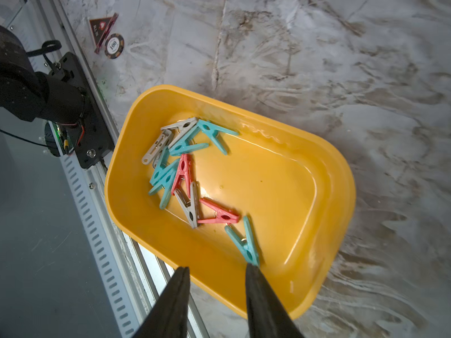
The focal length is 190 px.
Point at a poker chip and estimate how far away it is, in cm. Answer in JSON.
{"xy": [114, 44], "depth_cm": 32.3}
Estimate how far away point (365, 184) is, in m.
0.203
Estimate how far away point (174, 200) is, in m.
0.267
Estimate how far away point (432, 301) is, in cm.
18.1
